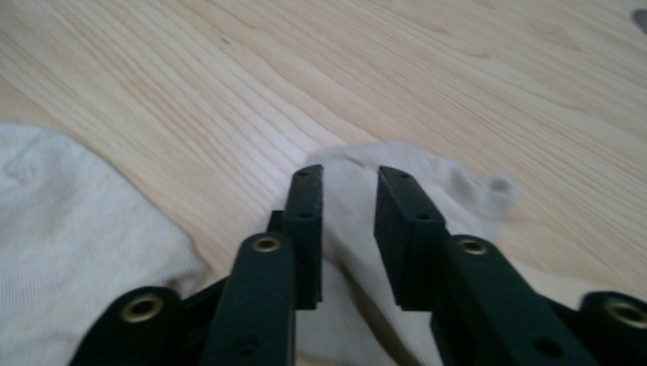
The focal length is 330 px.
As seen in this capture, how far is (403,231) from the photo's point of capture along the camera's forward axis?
7.6 centimetres

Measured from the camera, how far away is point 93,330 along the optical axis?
0.175ft

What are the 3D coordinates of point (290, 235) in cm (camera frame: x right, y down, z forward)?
(-0.7, 1.2, 7.7)

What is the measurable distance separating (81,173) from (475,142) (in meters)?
0.188

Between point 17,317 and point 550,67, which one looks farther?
point 550,67

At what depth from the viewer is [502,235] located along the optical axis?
5.98 inches

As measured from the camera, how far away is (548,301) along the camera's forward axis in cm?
6.3

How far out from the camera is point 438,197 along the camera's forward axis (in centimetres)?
15.7

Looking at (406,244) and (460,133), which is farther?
(460,133)

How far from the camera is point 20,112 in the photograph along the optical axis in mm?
153

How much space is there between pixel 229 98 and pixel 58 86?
83 mm

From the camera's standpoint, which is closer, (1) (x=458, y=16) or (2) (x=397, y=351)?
(2) (x=397, y=351)

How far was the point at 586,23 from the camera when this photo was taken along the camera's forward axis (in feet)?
0.834

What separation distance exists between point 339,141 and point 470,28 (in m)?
0.145

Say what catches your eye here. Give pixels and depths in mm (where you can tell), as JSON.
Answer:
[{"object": "crumpled sock", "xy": [428, 179]}, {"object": "flat sock", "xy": [69, 229], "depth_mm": 127}]

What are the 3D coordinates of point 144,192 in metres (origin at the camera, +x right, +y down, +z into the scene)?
(-0.076, 0.004, 0.141)

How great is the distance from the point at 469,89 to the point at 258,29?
133 millimetres

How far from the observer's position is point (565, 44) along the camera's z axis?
23.6 cm
